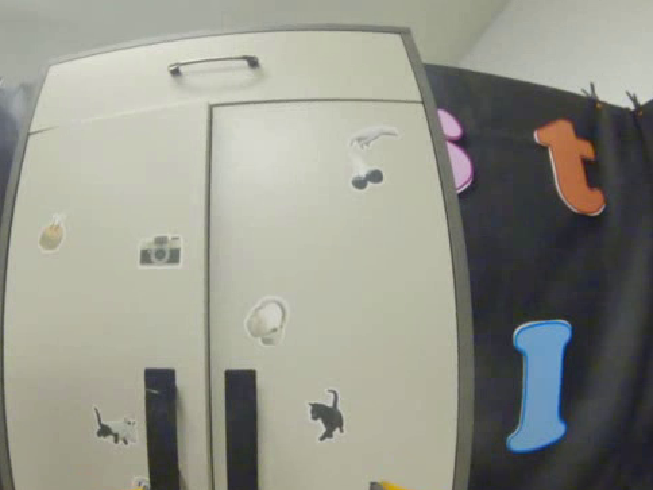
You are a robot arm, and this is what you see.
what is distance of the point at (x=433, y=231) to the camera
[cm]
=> 46.6 cm
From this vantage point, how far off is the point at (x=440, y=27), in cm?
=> 193.6 cm
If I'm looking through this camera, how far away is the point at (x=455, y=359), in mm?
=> 428 mm
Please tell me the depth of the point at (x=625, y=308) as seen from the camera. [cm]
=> 84.3 cm
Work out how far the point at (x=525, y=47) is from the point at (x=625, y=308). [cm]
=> 139.6 cm
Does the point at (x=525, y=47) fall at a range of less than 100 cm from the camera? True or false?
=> false
